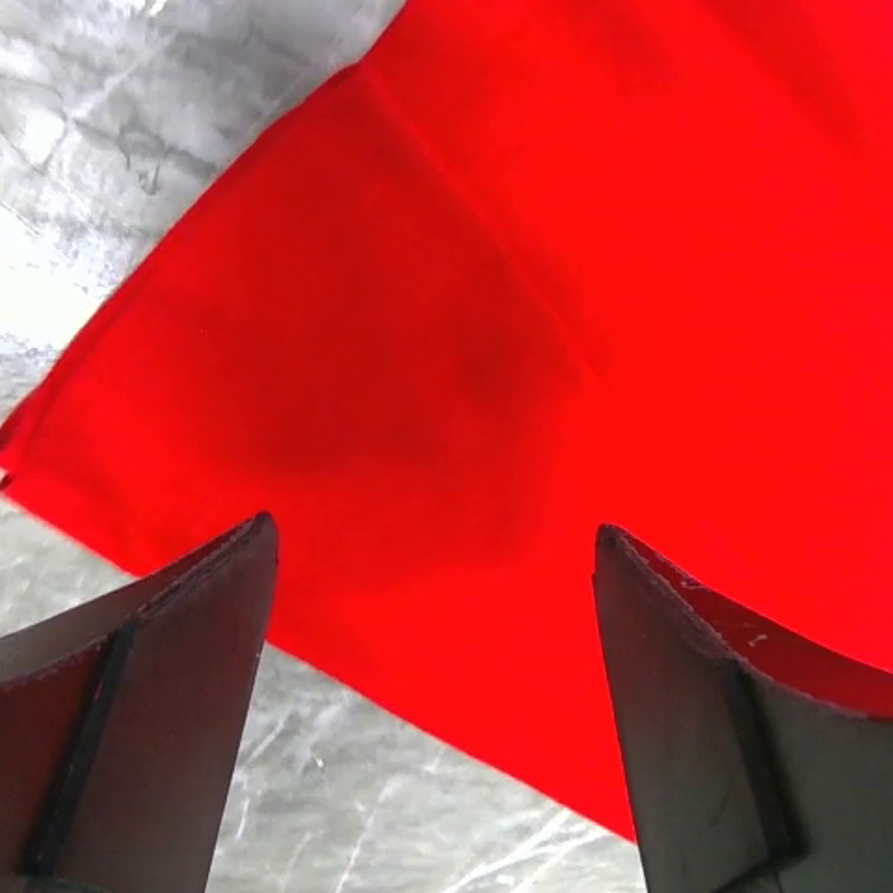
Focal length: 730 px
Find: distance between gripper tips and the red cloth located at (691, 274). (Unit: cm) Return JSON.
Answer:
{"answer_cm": 11}
